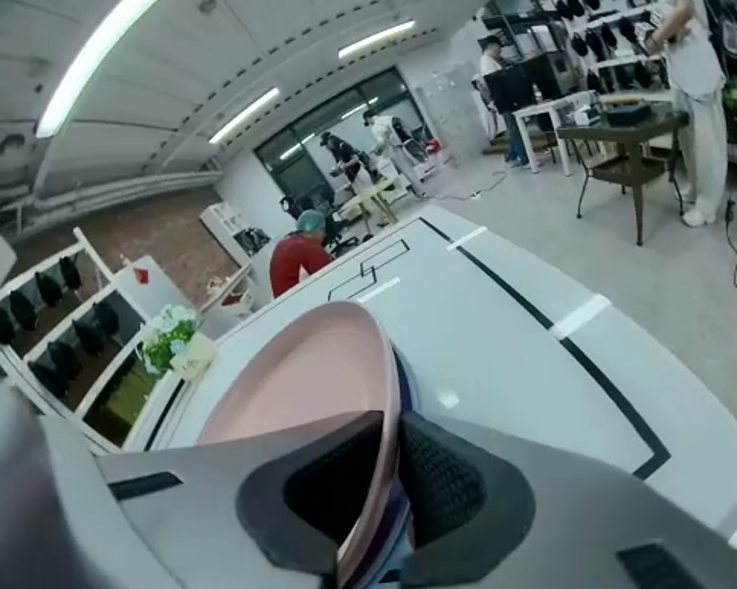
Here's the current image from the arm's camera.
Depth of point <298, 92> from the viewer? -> 12.1 feet.
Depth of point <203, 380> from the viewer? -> 1.6 feet.
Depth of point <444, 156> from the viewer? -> 14.2 feet.
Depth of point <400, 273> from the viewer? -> 1.1 feet.
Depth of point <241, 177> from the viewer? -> 14.6 feet.
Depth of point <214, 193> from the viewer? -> 14.4 feet.
